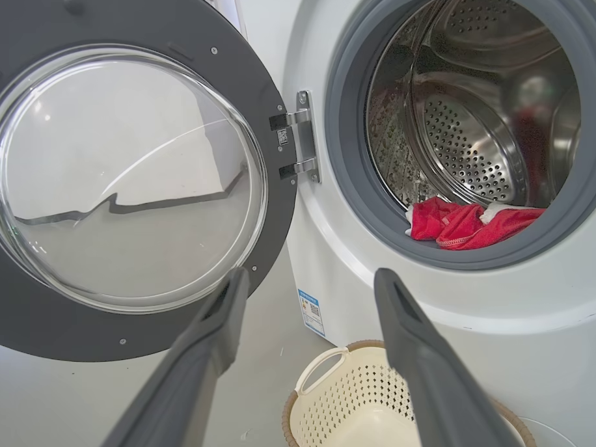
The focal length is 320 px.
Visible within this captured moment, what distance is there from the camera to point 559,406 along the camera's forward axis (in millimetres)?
336

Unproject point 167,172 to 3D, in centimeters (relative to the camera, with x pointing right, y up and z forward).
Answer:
(-16.7, 6.5, 41.1)

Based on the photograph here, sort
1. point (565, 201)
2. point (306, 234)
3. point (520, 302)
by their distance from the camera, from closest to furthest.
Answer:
1. point (565, 201)
2. point (520, 302)
3. point (306, 234)

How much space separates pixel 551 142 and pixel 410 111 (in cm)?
29.2

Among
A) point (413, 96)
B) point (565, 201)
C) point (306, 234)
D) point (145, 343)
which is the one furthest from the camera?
point (413, 96)

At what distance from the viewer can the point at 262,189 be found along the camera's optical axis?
1.577ft

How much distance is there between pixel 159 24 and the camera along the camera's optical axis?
0.371m

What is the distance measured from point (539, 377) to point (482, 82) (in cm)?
53.9

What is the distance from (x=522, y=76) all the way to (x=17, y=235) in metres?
0.787

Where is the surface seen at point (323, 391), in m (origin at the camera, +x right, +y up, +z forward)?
(0.041, -0.274, 0.495)

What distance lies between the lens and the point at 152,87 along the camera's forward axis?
382mm

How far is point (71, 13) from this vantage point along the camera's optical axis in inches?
12.74

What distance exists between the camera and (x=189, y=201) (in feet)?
1.417

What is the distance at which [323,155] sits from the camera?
0.507 meters

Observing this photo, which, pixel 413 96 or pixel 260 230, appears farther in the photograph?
pixel 413 96

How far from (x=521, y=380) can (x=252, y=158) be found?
1.485 feet

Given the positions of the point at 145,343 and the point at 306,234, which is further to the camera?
the point at 306,234

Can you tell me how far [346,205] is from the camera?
0.511 m

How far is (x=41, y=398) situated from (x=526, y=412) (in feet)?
3.243

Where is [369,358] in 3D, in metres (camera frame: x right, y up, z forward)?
(0.122, -0.231, 0.524)

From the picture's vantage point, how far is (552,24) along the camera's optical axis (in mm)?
251

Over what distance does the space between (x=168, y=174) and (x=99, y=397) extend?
2.031 feet

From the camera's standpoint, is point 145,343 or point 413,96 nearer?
point 145,343
